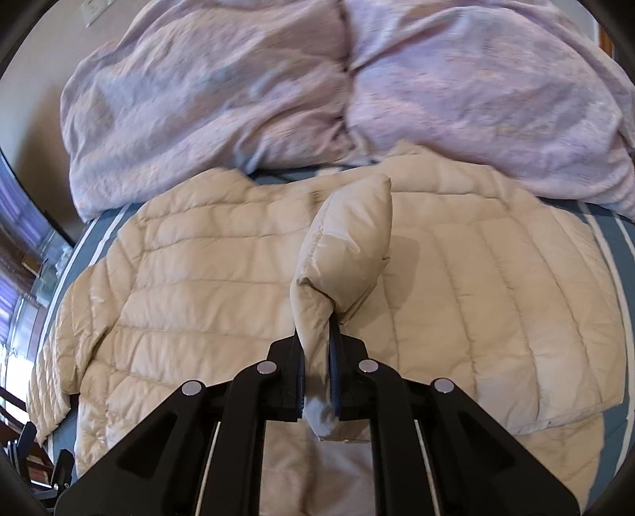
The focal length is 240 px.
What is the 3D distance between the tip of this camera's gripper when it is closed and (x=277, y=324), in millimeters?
42

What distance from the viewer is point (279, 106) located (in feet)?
0.78

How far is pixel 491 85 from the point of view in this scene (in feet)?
0.50

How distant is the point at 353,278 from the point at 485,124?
0.779 feet

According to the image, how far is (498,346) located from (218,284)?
210 millimetres

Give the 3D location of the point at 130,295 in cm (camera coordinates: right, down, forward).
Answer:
(-18.9, 3.8, 19.5)

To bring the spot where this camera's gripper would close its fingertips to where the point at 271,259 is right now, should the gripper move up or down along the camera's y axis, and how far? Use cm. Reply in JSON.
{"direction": "up", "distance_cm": 3.6}

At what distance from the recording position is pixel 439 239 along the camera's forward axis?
0.18 meters

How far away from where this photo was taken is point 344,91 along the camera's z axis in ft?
0.82

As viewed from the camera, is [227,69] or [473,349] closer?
[473,349]

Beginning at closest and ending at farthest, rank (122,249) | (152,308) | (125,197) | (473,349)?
(473,349) < (152,308) < (122,249) < (125,197)

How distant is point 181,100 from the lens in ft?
0.76

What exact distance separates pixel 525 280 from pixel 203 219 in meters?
0.29

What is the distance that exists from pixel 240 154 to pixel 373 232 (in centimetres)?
23.2

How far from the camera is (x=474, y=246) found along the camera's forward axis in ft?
0.56

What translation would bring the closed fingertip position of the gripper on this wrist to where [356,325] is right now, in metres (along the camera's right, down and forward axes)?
(0.023, 0.005, 0.015)

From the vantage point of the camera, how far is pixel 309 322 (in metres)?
0.11

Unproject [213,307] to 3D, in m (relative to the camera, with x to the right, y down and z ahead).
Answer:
(-0.077, 0.037, 0.169)

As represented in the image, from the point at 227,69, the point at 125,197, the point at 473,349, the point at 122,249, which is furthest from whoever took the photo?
the point at 125,197

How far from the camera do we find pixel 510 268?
153mm

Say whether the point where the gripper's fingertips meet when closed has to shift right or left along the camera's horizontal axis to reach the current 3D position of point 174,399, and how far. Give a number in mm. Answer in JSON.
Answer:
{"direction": "left", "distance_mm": 45}

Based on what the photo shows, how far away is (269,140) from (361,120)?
0.11 metres

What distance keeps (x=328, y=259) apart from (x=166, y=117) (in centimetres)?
31.5

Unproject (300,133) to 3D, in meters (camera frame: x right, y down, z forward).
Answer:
(-0.018, -0.143, 0.256)

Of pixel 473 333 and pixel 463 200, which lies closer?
pixel 473 333

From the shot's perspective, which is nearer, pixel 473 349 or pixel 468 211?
pixel 473 349

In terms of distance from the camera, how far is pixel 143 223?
23.8 centimetres
